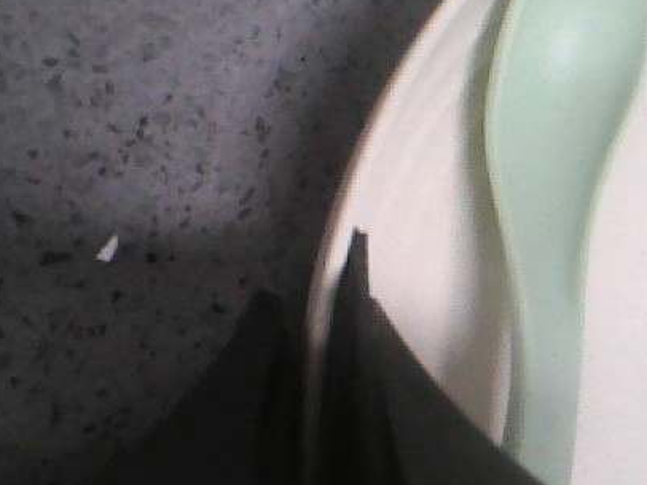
Looking through the camera, the surface at (53, 396) is about 0.12 m away.
The scene depth at the surface at (263, 37) is 0.14 m.
With the surface at (47, 3) set to zero depth, the surface at (290, 197) sits at 0.02 m.
As the crow flies, the surface at (290, 197) to the surface at (53, 396) is 0.05 m.
Seen from the camera, the surface at (59, 241) lies at a depth of 0.13 m.
Along the camera's viewing axis, the surface at (193, 297) is 0.14 m out.
From the lens, the surface at (99, 323) is about 0.13 m away.
